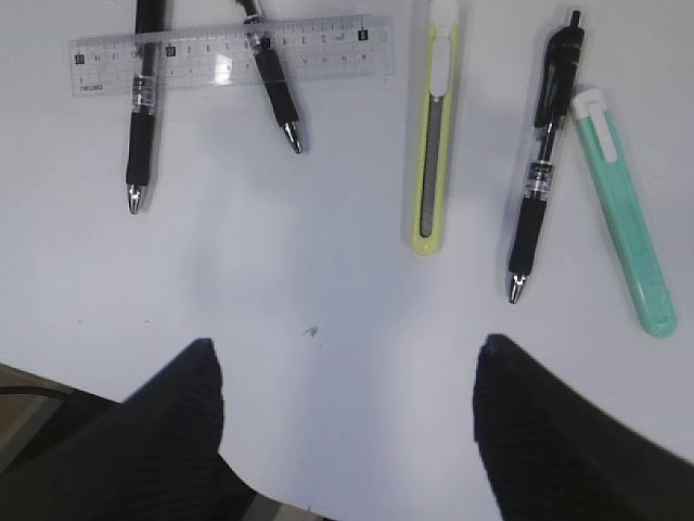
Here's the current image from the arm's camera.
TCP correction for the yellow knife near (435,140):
Right 4.9 cm, then up 0.8 cm.
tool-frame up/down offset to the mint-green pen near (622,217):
Down 2.5 cm.
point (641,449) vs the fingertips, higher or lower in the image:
Lower.
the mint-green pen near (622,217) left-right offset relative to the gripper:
Right 13.8 cm.
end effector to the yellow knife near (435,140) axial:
16.4 cm.
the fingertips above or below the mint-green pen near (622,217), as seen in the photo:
Below.
